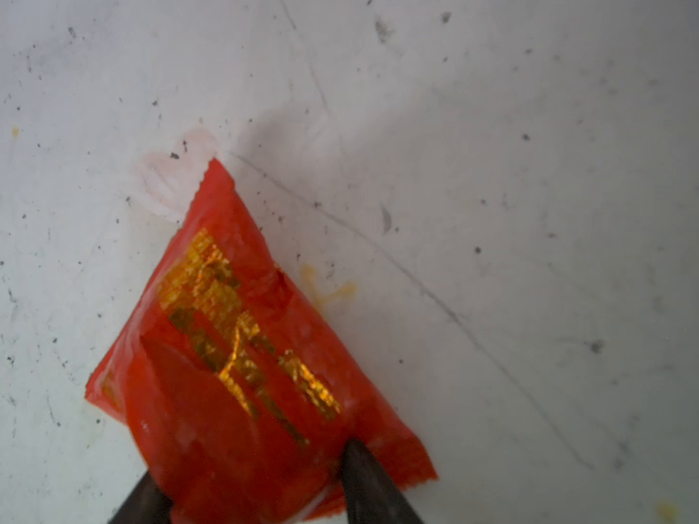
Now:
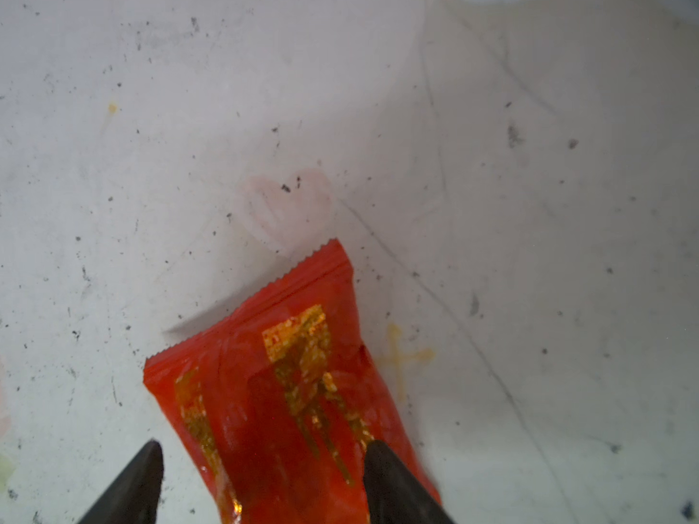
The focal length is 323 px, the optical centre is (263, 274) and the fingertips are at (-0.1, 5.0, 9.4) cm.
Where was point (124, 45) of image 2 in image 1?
[17, 72]
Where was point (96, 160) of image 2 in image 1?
[8, 183]
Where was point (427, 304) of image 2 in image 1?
[337, 233]
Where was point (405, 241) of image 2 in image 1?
[298, 172]
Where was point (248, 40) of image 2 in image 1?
[118, 29]
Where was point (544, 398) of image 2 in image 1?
[492, 306]
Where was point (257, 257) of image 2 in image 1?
[160, 233]
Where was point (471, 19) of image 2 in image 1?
out of view
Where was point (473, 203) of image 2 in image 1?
[358, 112]
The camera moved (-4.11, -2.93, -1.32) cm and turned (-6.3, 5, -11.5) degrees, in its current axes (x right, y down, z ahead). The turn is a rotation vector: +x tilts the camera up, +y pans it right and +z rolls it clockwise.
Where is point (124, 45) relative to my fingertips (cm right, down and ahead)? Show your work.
In image 1: (17, 72)
Lens distortion: small
Corrected for the turn = (17, 72) rotated by (6.3, -5, 11.5) degrees = (1, -57)
Shift in x = 1 - 124 = -123 px
Pixels from centre = 1 - 263 = -262 px
Depth = (focal length * move right - pixels from centre * move ahead) / shift = (323 * (-4.11) - (-262) * (-1.32)) / (-123) = (-1327.53 - 345.84) / (-123) = -1673.37 / (-123) = 13.6 cm
Right of the camera ~ -5.9 cm
Down from the camera ~ -9.0 cm
Offset = (right, down, depth) - fingertips = (-5.9, -9.0, 13.6) - (-0.1, 5.0, 9.4) = (-5.8, -14.0, 4.2) cm
Would the fingertips close on that exact spot? no
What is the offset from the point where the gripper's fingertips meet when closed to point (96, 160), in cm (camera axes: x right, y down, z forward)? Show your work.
In image 1: (8, 183)
Lens distortion: small
Corrected for the turn = (8, 183) rotated by (6.3, -5, 11.5) degrees = (-25, 75)
Shift in x = -25 - 96 = -121 px
Pixels from centre = -25 - 263 = -288 px
Depth = (focal length * move right - pixels from centre * move ahead) / shift = (323 * (-4.11) - (-288) * (-1.32)) / (-121) = (-1327.53 - 380.16) / (-121) = -1707.69 / (-121) = 14.1 cm
Right of the camera ~ -7.3 cm
Down from the camera ~ -4.7 cm
Offset = (right, down, depth) - fingertips = (-7.3, -4.7, 14.1) - (-0.1, 5.0, 9.4) = (-7.2, -9.7, 4.7) cm
Would the fingertips close on that exact spot? no
